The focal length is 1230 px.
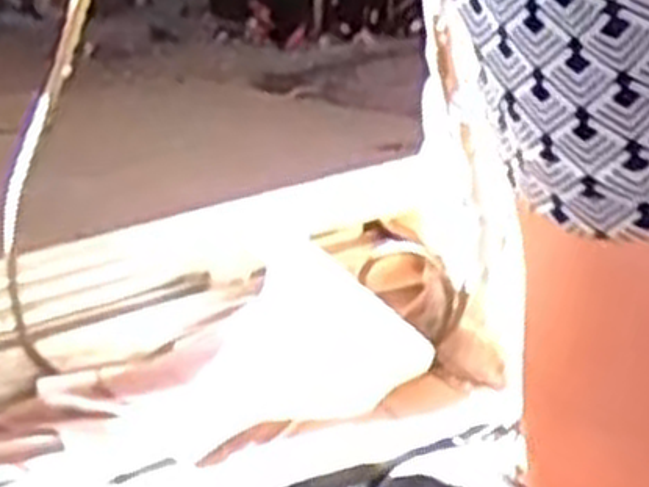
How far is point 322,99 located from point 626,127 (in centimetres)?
254.3

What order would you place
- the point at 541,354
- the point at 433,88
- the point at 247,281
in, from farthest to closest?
the point at 247,281
the point at 433,88
the point at 541,354

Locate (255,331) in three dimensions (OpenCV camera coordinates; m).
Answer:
(-0.072, 0.093, 1.317)

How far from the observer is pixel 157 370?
1301 millimetres

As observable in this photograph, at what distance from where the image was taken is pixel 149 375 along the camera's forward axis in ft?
4.255

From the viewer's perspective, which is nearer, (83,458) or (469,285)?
(83,458)

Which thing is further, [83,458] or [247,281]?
[247,281]

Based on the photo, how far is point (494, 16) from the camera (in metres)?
0.290

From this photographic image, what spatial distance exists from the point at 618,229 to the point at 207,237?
1.089 meters

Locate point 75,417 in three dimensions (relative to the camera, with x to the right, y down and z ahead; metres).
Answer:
(-0.229, 0.161, 1.159)

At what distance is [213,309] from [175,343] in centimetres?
5.9

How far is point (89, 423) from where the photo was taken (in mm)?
1137

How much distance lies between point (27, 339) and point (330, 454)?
0.324 meters

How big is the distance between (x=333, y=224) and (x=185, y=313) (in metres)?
0.203

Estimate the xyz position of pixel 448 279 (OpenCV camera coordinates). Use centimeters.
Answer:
(12.8, 3.7, 126.8)

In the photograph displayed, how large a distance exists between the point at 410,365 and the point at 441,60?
13.71 inches

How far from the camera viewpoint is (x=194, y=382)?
4.160ft

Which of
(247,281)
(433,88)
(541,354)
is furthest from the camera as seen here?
(247,281)

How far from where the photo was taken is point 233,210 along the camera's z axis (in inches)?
54.02

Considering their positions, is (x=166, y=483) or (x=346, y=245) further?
(x=346, y=245)

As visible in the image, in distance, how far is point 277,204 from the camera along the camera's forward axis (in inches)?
55.05

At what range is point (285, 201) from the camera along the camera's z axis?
1.401 meters

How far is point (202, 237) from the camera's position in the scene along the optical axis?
1.359 meters
